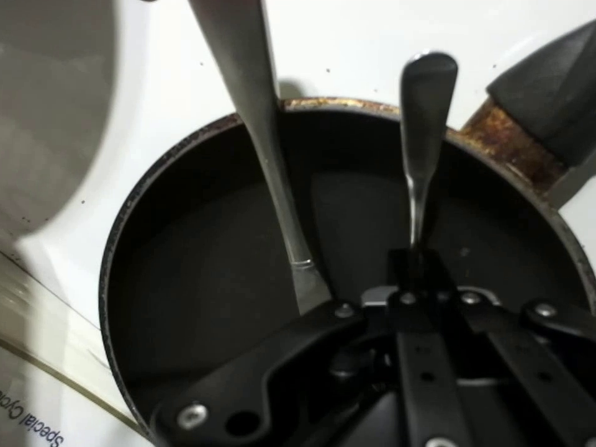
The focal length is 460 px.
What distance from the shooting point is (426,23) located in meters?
0.169

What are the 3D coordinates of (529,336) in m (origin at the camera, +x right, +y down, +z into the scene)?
(0.052, 0.026, 0.099)

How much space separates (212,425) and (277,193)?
9.2 cm

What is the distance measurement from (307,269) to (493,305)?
0.249 feet

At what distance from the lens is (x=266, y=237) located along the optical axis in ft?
0.681

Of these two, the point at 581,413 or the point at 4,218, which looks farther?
the point at 4,218

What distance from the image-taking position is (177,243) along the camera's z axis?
0.208 m

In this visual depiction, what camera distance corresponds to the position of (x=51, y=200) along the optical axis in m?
0.235

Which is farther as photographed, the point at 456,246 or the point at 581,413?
the point at 456,246

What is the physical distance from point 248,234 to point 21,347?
4.89 inches

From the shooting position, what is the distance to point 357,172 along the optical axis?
0.187 metres

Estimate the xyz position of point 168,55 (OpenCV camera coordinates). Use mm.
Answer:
(-54, -71, 198)

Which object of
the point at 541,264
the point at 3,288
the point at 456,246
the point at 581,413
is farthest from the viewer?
the point at 3,288

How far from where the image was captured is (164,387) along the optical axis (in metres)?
0.219

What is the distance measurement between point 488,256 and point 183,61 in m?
0.152

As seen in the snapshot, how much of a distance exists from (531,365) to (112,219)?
200 mm

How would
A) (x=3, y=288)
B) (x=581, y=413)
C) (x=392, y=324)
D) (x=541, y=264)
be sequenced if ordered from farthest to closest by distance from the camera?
(x=3, y=288) > (x=541, y=264) > (x=392, y=324) > (x=581, y=413)

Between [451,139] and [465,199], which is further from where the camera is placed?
[465,199]

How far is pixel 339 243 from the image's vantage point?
20.2 cm

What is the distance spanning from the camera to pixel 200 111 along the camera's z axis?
20.2cm

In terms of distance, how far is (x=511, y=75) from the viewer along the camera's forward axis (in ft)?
0.465

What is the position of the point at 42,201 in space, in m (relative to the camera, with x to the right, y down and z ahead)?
(-0.126, -0.011, 0.236)

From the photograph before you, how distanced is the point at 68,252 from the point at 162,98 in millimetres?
99
